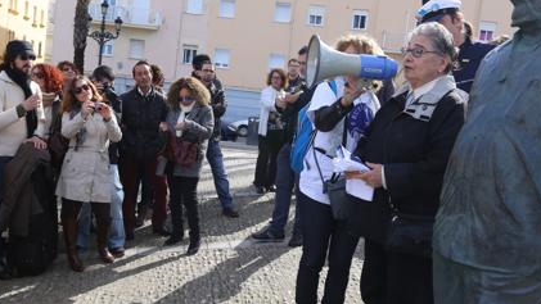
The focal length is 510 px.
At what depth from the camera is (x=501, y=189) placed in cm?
162

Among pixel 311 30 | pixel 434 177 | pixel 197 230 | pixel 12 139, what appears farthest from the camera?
pixel 311 30

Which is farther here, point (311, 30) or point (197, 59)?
point (311, 30)

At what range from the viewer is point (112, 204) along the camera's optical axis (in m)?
4.89

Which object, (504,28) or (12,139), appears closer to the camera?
(12,139)

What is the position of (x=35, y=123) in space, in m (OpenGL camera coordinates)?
(-2.08, 0.25, -4.41)

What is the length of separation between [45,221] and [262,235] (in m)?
2.19

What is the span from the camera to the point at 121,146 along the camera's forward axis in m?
5.23

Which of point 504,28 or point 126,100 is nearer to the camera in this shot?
point 126,100

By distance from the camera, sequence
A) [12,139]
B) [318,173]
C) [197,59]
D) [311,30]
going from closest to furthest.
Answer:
[318,173]
[12,139]
[197,59]
[311,30]

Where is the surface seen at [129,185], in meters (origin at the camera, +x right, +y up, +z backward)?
(-1.51, -0.36, -5.37)

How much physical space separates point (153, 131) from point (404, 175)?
3.41m

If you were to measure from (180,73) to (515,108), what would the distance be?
2993 cm

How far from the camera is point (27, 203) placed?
4291 mm

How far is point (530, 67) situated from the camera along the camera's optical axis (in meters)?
1.58

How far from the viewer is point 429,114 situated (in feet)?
7.77

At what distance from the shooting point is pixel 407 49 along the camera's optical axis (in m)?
2.44

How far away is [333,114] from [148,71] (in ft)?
9.52

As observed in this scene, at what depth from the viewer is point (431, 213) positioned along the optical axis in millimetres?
2404

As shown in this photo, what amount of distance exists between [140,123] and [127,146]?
10.9 inches

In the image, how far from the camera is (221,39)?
99.2 ft

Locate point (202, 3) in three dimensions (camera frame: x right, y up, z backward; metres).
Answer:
(-4.09, 8.92, -30.14)

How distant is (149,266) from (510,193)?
371 centimetres
